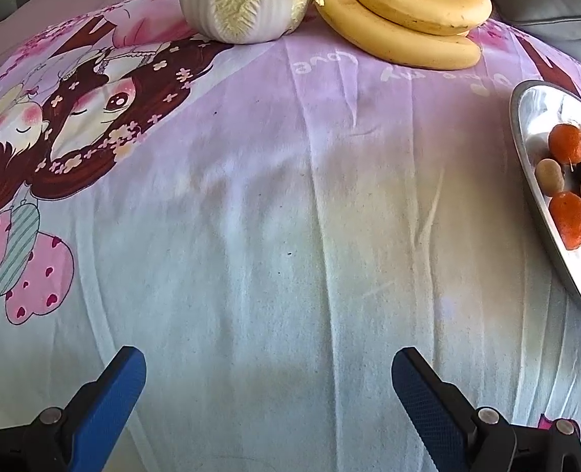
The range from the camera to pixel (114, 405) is 7.4 cm.
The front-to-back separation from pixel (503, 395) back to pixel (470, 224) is 4.4 cm.
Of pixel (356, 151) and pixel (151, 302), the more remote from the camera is pixel (356, 151).
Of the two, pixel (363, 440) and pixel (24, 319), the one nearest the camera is pixel (363, 440).
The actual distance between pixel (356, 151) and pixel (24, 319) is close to 23.3 cm.
